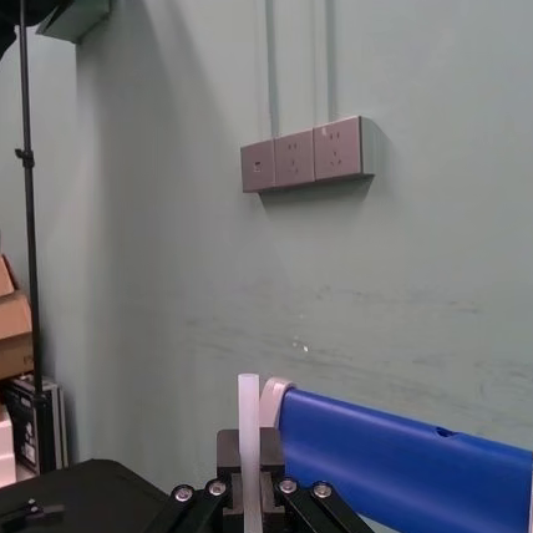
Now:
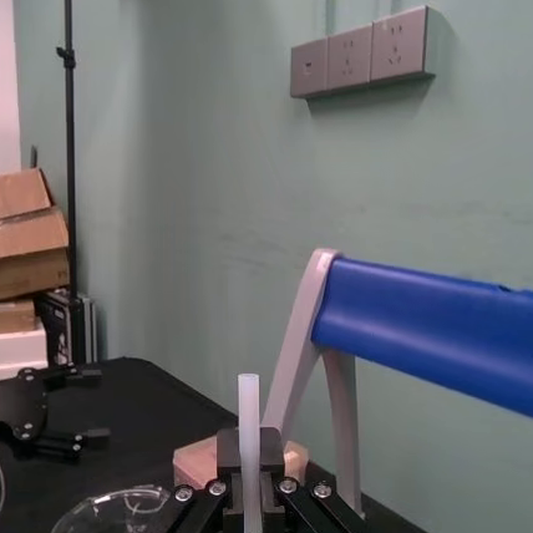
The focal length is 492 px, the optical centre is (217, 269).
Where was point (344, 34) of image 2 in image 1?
[288, 137]
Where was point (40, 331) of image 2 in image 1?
[5, 422]
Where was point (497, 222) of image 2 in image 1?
[444, 312]
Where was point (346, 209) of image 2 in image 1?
[304, 298]
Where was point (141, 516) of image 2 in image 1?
out of view
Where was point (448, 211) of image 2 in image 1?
[398, 300]
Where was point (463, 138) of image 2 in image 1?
[405, 233]
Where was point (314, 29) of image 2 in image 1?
[260, 131]
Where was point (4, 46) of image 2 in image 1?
out of view
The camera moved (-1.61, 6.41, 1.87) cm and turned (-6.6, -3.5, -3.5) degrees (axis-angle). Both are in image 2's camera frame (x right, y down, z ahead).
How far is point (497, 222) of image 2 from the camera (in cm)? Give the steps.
In image 1: (444, 312)
Lens distortion: small
With the camera's turn undone = (444, 312) rotated by (6.6, 3.5, 3.5) degrees = (479, 271)
Disparity in y = 271 - 222 = 49 px
Pixels from centre = 271 - 269 = 2 px
Depth = (focal length * move down - pixels from centre * move ahead) / disparity = (492 * 6.41 - 2 * 1.87) / 49 = (3153.72 - 3.74) / 49 = 3149.98 / 49 = 64.3 cm
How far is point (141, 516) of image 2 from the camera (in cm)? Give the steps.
In image 1: out of view, so can't triangulate
Depth: about 32.6 cm
